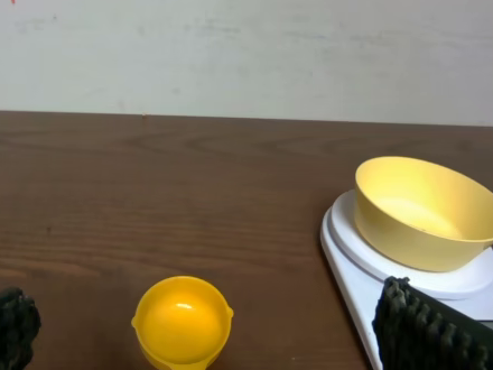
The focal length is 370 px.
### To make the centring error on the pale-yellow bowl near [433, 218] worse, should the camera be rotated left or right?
left

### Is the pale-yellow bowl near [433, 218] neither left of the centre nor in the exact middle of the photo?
yes

